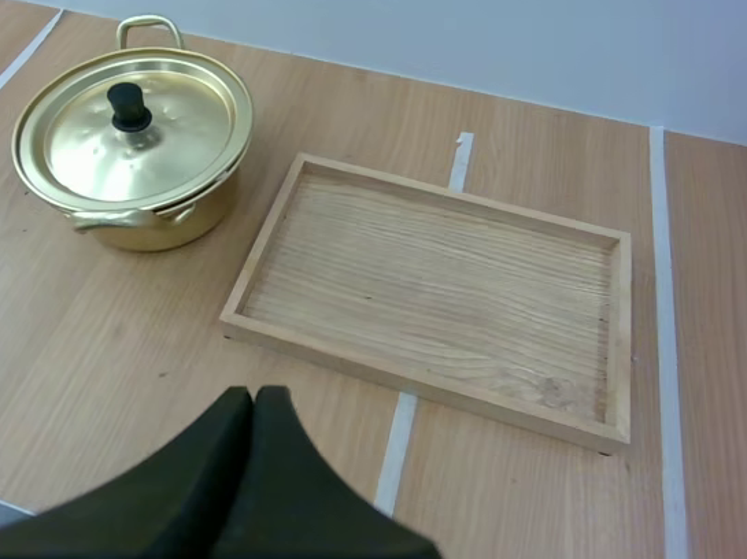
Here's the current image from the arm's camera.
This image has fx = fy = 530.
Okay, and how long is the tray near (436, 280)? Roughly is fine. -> I make the tray near (436, 280) about 262 millimeters.
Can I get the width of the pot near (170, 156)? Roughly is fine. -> About 169 millimeters, judging by the image.
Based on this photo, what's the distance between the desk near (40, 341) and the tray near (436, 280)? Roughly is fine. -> roughly 286 millimeters
